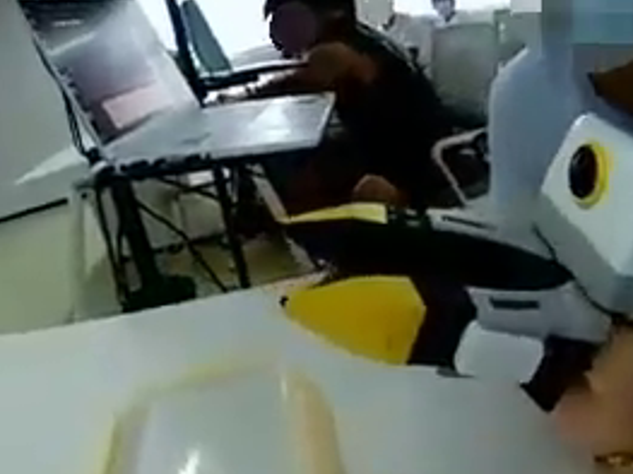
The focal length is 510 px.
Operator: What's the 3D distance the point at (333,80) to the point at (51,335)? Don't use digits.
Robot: One hundred twenty-eight centimetres.
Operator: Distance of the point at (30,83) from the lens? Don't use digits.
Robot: Three hundred seventy-four centimetres.
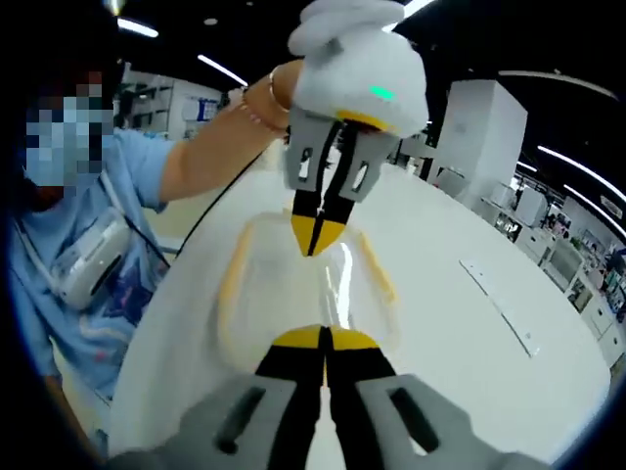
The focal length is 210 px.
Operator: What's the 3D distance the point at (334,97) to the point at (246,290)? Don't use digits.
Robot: Twenty-three centimetres.
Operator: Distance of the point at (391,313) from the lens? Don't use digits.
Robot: Twenty-five centimetres.
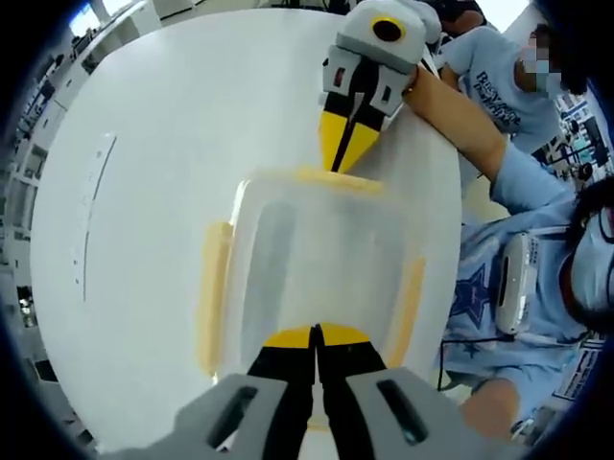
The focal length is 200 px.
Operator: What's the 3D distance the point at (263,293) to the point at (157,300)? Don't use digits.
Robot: Fourteen centimetres.
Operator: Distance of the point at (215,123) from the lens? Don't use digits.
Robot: Twenty-one centimetres.
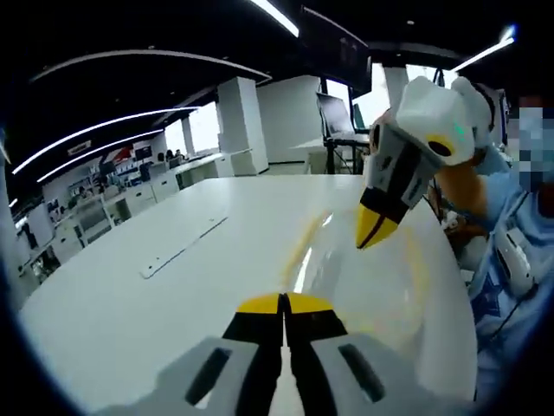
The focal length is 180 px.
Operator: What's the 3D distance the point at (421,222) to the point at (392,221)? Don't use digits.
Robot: Twenty-six centimetres.
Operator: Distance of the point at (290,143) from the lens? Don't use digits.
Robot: Four hundred fifty-nine centimetres.
